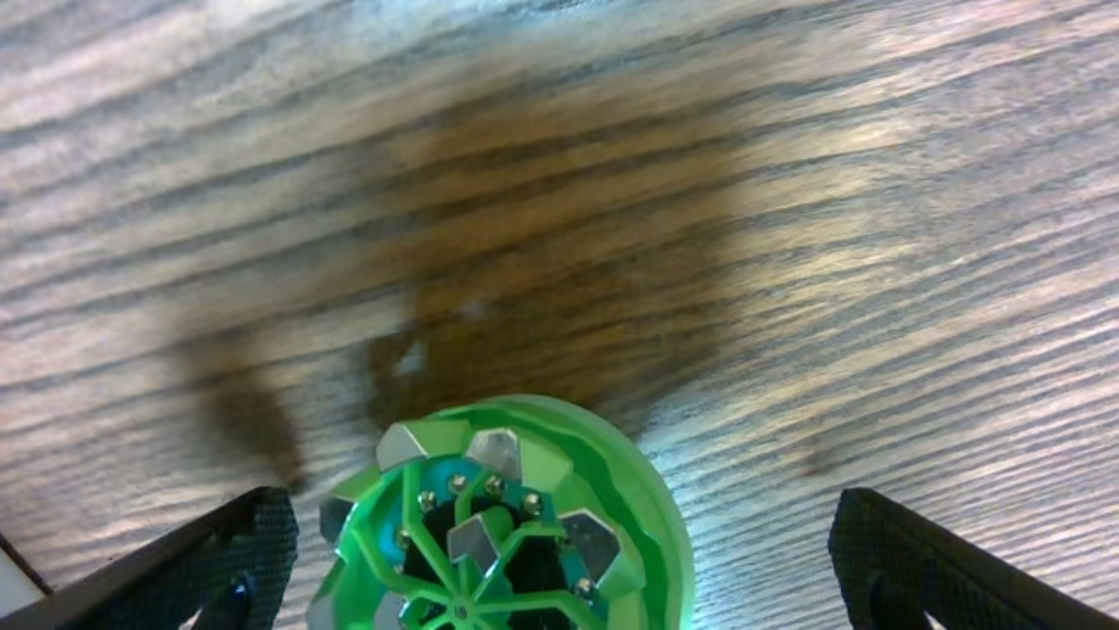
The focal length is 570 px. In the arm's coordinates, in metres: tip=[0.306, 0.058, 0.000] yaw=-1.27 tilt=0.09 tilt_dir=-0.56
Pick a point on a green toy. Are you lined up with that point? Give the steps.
Green toy: pixel (500, 506)
Where the gripper would land: (550, 481)
Gap right in the image ≈ -0.009 m
Gap up in the image ≈ 0.016 m (as if seen from straight overhead; perspective puts the point's pixel below the landing spot)
Image right, in the arm's axes = (cos(yaw), sin(yaw)) = (cos(-1.27), sin(-1.27)) = (0.296, -0.955)
Image up, in the arm's axes = (-sin(yaw), cos(yaw)) = (0.955, 0.296)
Move = gap right × image right + gap up × image up = -0.009 × (0.296, -0.955) + 0.016 × (0.955, 0.296) = (0.013, 0.013) m
New position = tip + move = (0.306, 0.058) + (0.013, 0.013) = (0.319, 0.071) m
Length of the move = √(0.013² + 0.013²) = 0.018 m
Lined up (within 0.02 m)? 0.018 < 0.02, so yes
